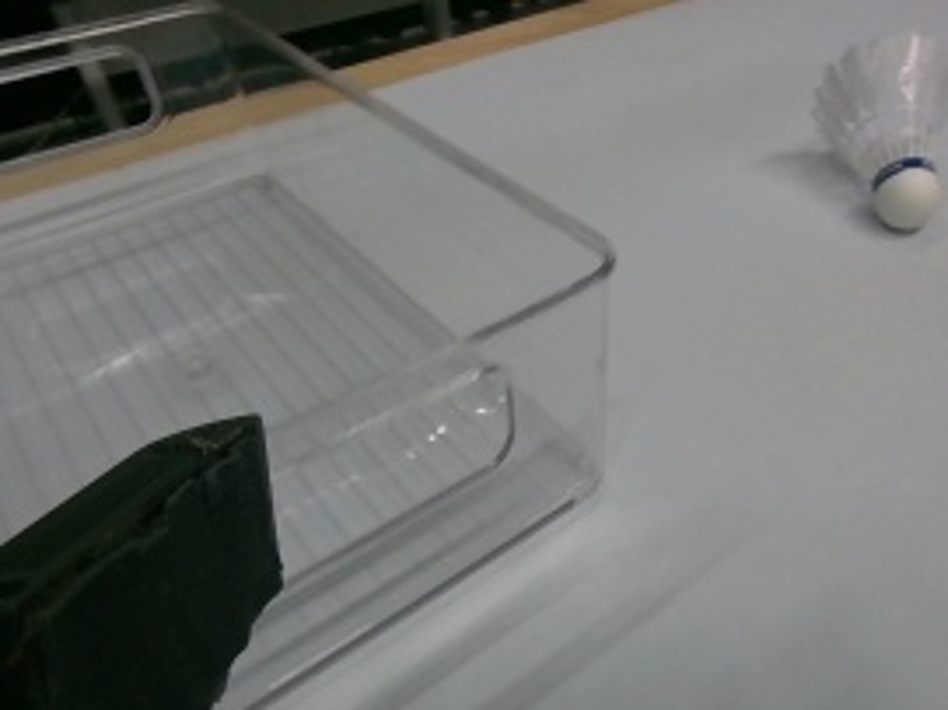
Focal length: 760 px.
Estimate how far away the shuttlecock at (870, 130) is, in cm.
32.8
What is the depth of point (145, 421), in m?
0.245
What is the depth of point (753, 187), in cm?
34.9
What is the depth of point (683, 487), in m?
0.225
